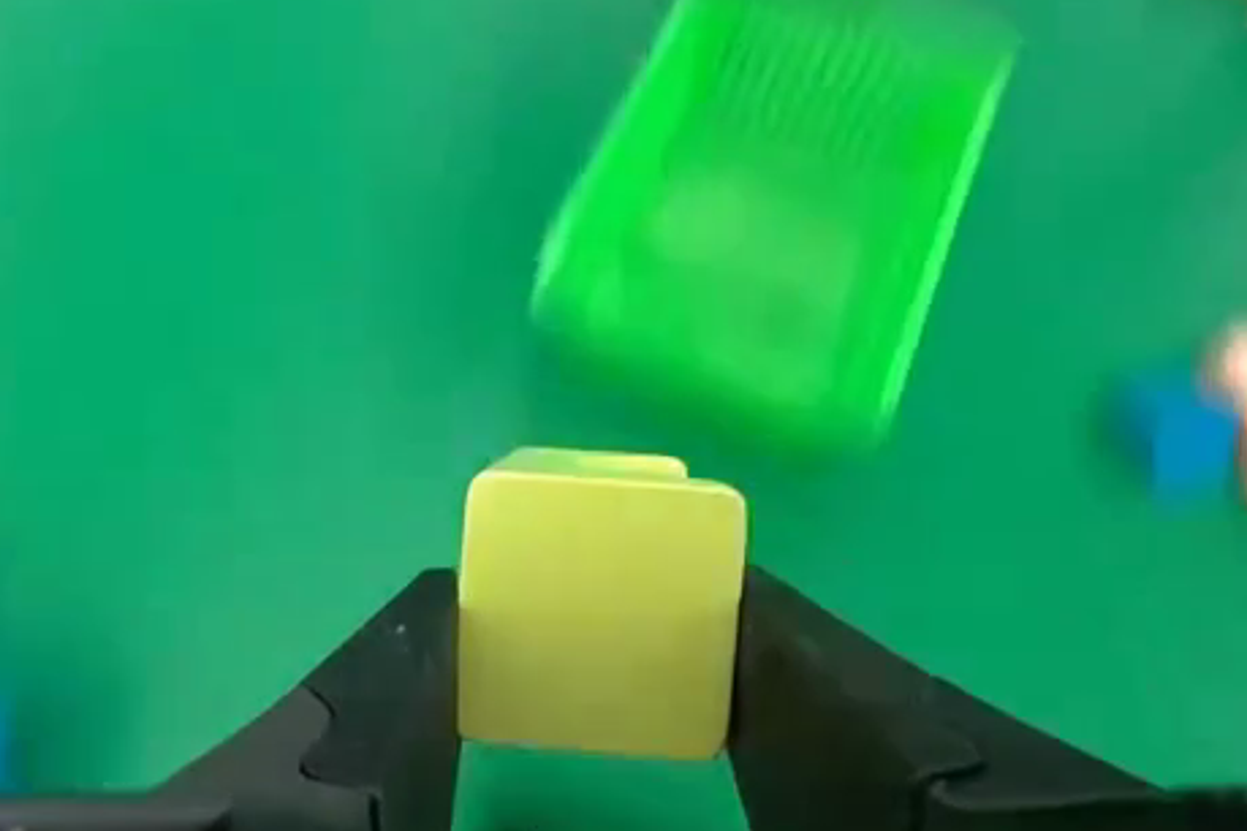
Operator: Grasp planning: width of the blue block at 1180,419?
Robot: 3.5 cm
